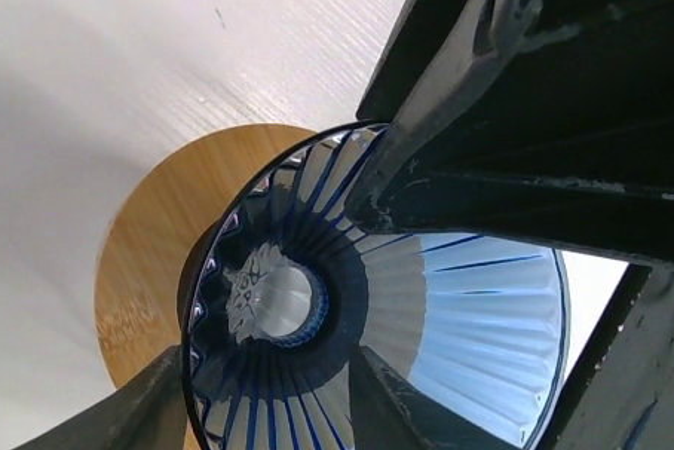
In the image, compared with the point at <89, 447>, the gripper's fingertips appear higher.
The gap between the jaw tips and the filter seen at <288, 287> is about 0.05 m.
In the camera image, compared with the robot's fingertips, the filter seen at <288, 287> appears higher.
